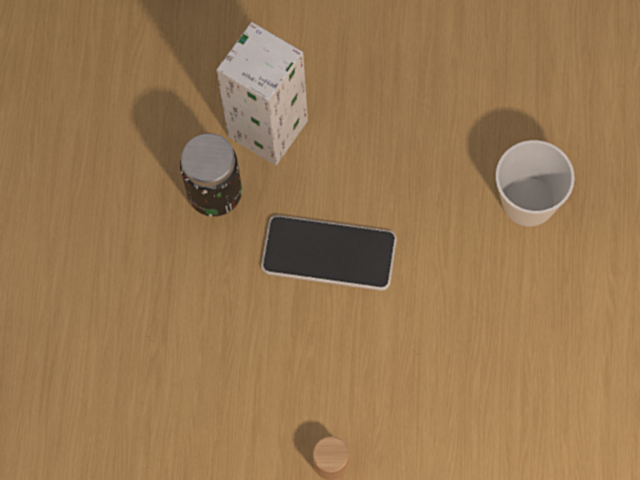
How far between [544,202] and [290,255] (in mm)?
307

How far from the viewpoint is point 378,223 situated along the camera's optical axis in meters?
2.174

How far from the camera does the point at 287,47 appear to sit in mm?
2033

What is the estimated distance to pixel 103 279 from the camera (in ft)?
7.081

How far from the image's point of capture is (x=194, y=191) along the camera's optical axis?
210.8 centimetres

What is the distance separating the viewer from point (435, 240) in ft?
7.106

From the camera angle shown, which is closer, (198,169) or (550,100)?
(198,169)

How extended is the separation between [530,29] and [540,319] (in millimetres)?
370

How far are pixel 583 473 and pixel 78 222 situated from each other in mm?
657

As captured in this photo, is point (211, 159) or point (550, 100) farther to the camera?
point (550, 100)

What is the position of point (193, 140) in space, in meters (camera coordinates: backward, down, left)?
(-2.091, -0.113, 0.144)

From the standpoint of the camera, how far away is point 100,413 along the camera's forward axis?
82.90 inches

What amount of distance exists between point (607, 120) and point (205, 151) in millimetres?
493

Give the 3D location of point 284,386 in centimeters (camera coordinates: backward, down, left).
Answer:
(-211.2, 16.8, 4.1)

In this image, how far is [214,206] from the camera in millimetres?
2142

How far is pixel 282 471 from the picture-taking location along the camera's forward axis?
81.88 inches

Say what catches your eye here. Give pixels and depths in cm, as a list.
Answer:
- jar [211, 174]: 207.7 cm
- cup [533, 181]: 218.3 cm
